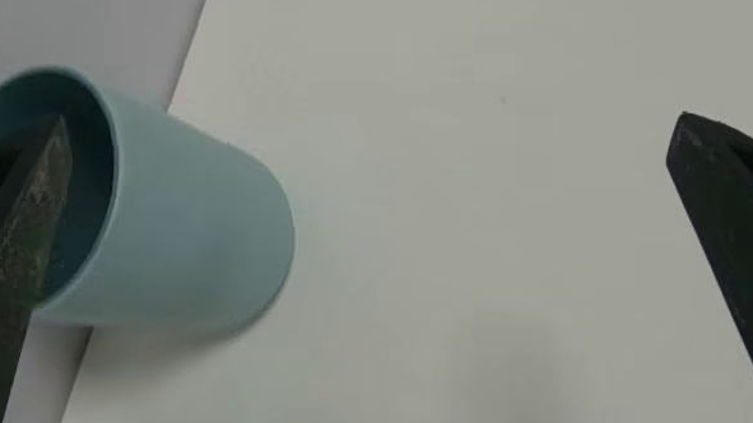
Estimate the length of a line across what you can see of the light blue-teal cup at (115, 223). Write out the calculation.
Physical size ≈ 6.8 cm
Endpoints: (73, 325), (162, 109)
Apparent size = √((162 - 73)² + (325 - 109)²) = 234 px
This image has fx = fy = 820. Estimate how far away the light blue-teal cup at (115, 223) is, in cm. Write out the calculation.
Distance = focal length · physical size / apparent size = 820 · 6.8 / 234 = 23.8 cm
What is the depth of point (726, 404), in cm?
23.0
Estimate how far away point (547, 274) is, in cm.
26.4
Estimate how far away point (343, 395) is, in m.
0.289
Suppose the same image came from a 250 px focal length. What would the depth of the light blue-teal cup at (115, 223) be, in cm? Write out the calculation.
Distance = focal length · physical size / apparent size = 250 · 6.8 / 234 = 7.3 cm
